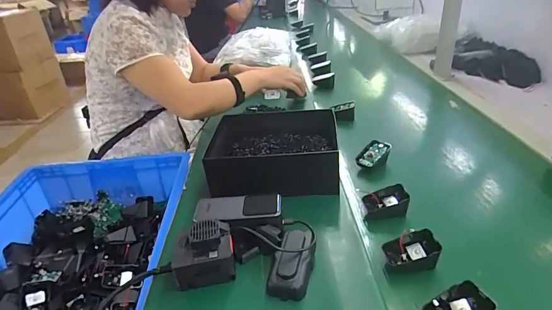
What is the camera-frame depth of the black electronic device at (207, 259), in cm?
48.5
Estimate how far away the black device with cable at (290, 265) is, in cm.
47.7
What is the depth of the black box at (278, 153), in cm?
69.0
